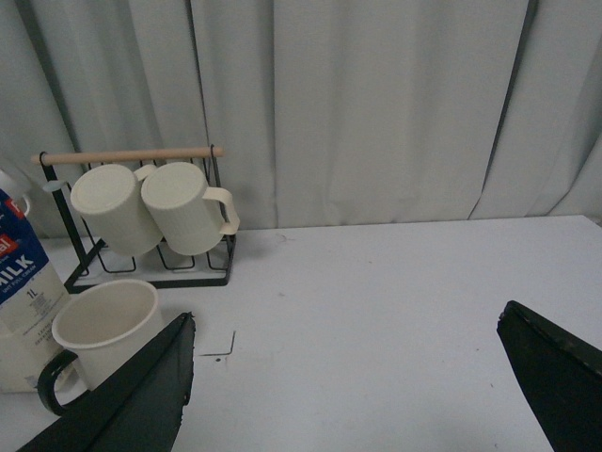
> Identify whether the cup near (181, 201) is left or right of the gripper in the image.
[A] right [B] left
B
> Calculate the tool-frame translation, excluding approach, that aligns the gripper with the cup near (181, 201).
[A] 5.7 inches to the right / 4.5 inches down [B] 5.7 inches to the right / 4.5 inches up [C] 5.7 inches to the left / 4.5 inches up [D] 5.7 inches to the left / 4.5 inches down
D
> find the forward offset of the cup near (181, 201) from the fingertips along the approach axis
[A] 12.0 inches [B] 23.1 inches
A
